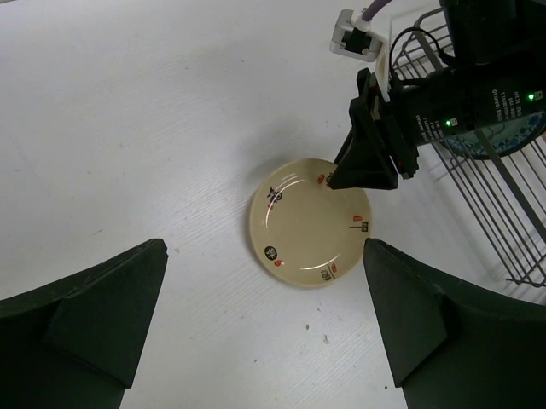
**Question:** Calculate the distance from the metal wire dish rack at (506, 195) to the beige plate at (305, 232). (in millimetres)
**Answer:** 364 millimetres

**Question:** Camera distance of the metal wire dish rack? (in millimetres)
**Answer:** 537 millimetres

